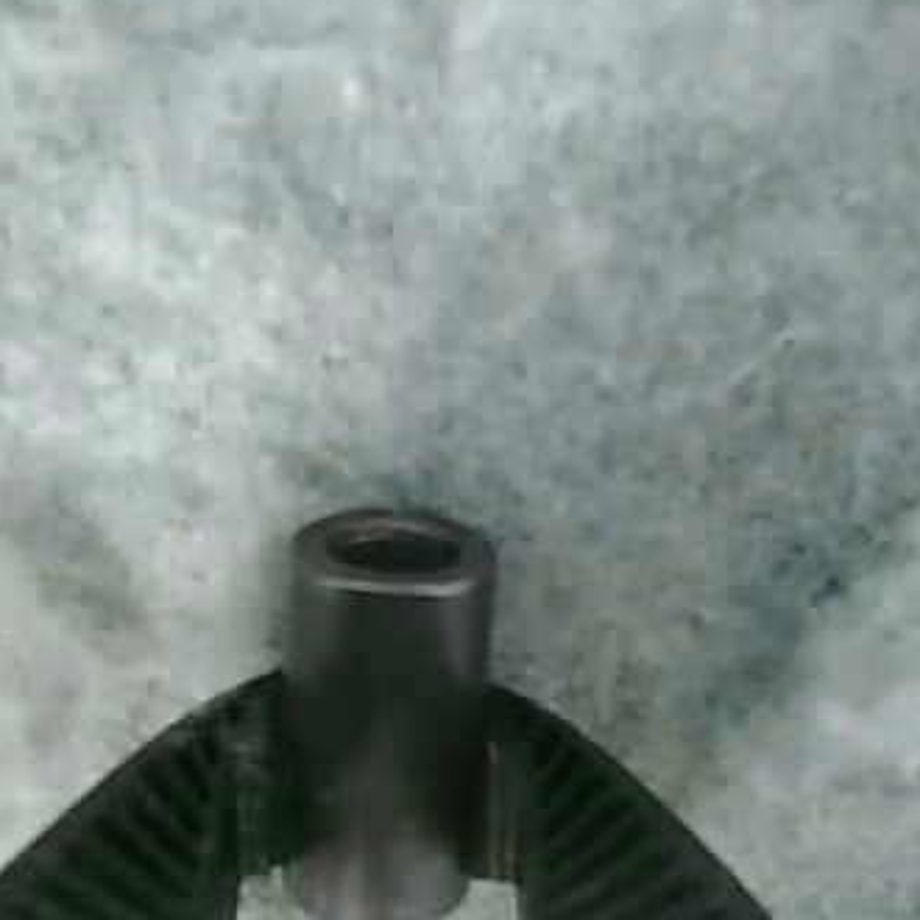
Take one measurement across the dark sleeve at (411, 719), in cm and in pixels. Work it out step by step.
Physical size ≈ 1.7 cm
Endpoints: (290, 717), (482, 721)
Size in the image = √((482 - 290)² + (721 - 717)²) = 192 px
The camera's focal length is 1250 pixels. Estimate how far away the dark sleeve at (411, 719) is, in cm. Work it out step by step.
Distance = focal length × physical size / size in the image = 1250 × 1.7 / 192 = 11.1 cm
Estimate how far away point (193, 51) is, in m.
0.102
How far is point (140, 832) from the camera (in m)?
0.100
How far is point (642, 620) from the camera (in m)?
0.119
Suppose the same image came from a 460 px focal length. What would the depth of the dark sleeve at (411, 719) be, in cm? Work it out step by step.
Distance = focal length × physical size / size in the image = 460 × 1.7 / 192 = 4.1 cm
